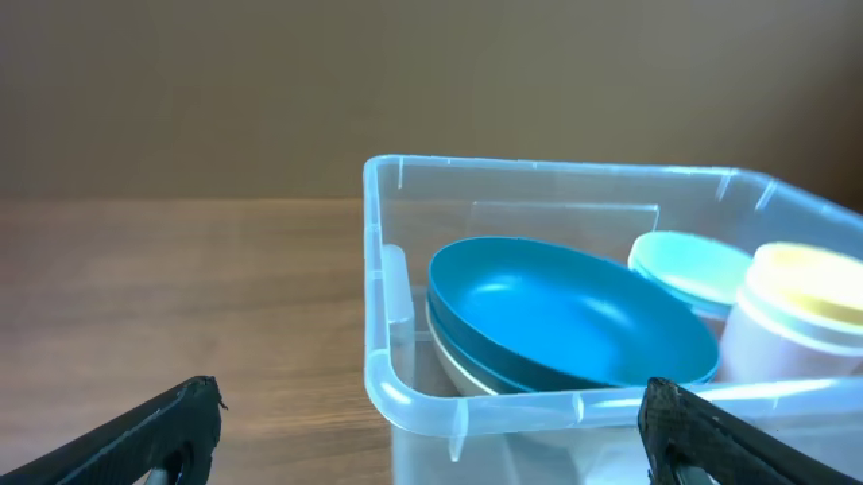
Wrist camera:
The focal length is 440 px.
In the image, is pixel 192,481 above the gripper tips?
No.
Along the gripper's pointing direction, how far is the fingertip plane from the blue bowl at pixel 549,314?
The blue bowl at pixel 549,314: 238 mm.
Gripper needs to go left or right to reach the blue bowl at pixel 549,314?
Confirmed: right.
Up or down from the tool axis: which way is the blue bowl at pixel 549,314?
Shift down.
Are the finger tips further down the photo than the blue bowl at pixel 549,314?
Yes.
